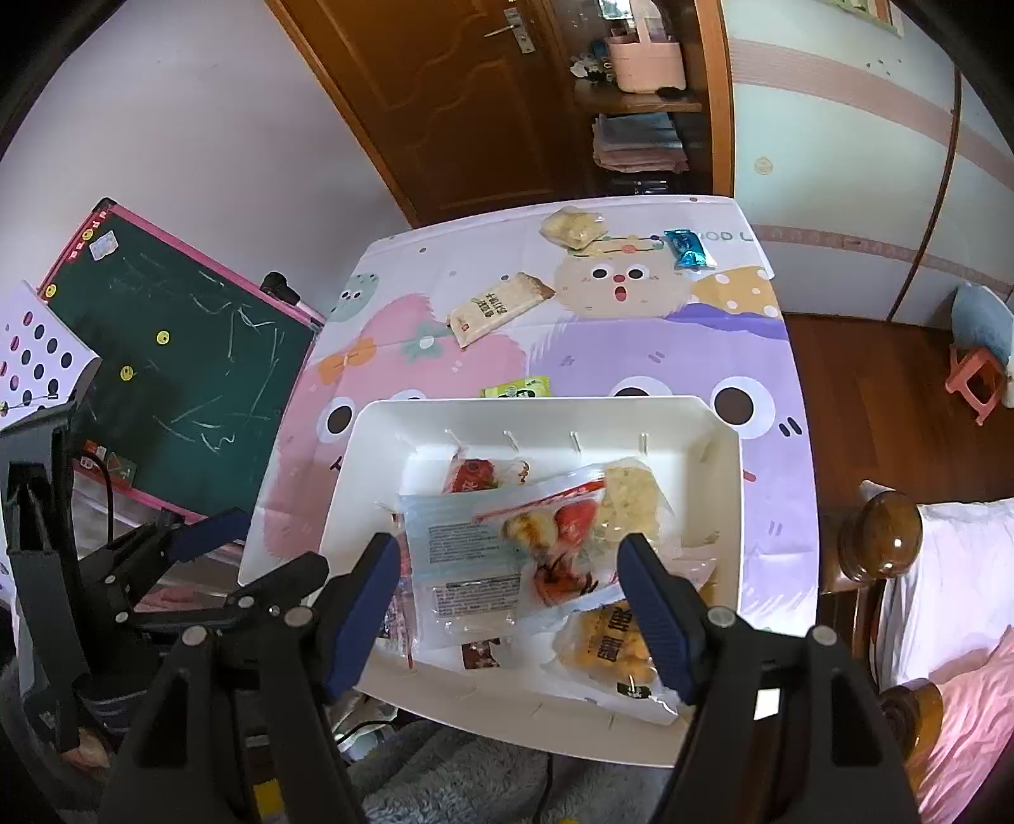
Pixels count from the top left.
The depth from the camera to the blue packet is 39.2 cm.
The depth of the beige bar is 44.9 cm.
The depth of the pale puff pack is 45.7 cm.
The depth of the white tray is 33.5 cm.
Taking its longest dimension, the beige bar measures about 12.6 cm.
